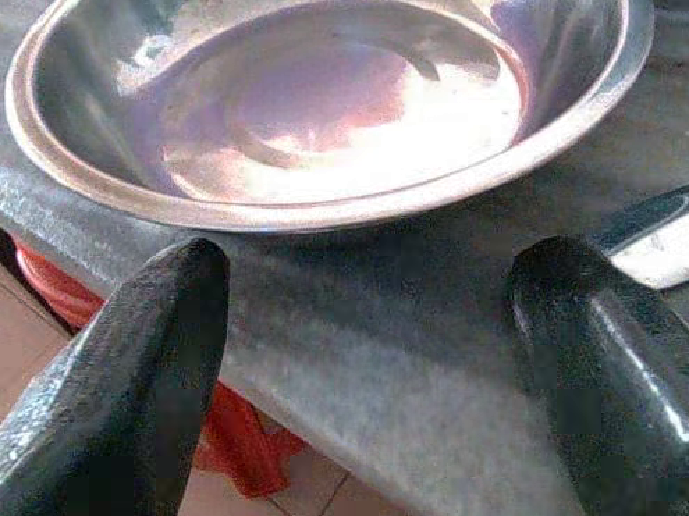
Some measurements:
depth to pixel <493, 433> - 8.9 centimetres.
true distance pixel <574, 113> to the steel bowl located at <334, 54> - 9.4 centimetres.
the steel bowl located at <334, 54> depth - 16.3 centimetres.
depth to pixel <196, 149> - 14.7 centimetres.
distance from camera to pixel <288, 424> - 10.0 centimetres.
